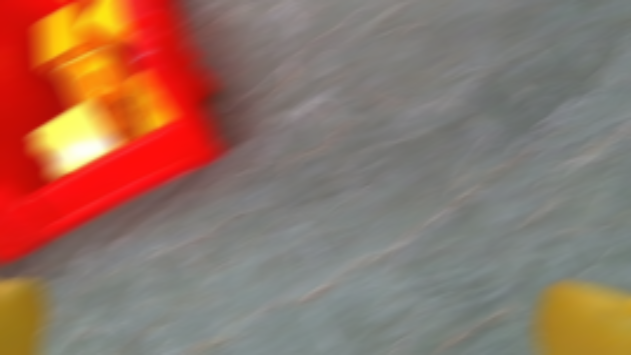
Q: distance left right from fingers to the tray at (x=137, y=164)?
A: 81 millimeters left
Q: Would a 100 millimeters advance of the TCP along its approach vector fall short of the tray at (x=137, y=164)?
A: yes
